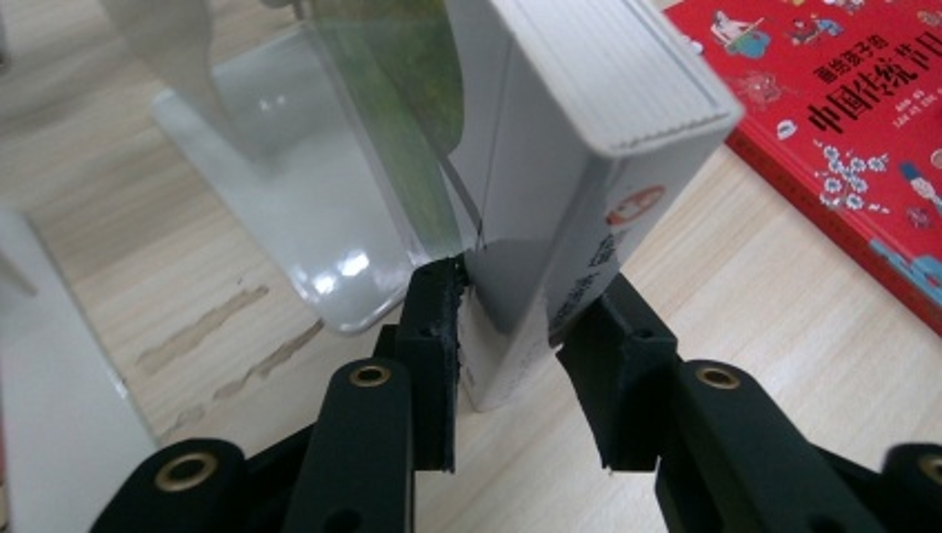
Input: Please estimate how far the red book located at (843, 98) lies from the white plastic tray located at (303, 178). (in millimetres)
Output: 242 mm
